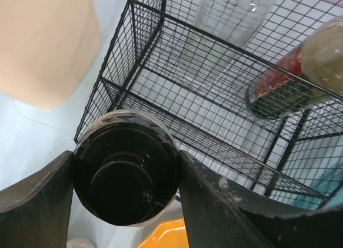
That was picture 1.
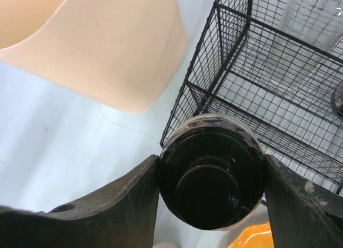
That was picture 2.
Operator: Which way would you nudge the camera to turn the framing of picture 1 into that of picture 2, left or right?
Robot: Left.
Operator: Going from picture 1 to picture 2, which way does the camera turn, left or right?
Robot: Left.
